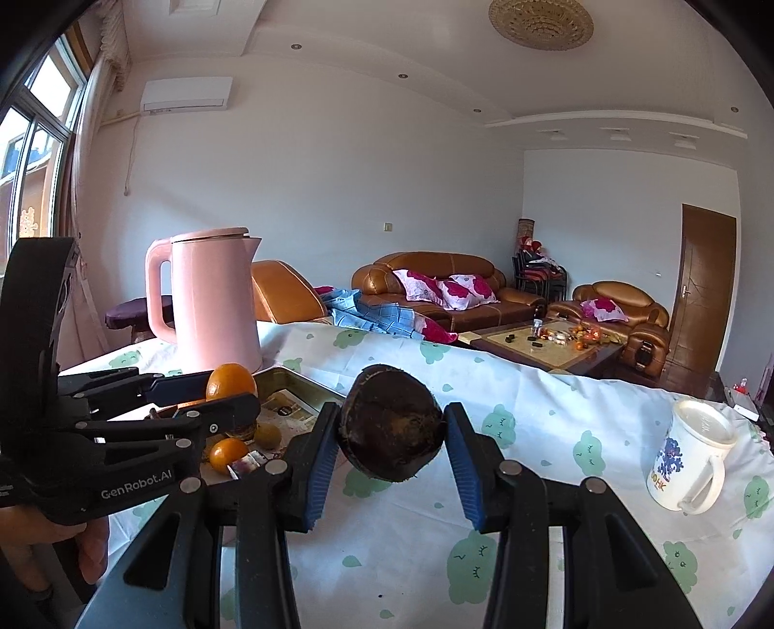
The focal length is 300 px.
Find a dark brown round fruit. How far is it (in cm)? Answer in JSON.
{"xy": [391, 428], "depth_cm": 10.1}
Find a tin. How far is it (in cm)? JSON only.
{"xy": [295, 382], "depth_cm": 36.1}
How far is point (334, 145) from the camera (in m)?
2.36
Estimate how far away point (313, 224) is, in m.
2.49
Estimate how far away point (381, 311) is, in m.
1.66
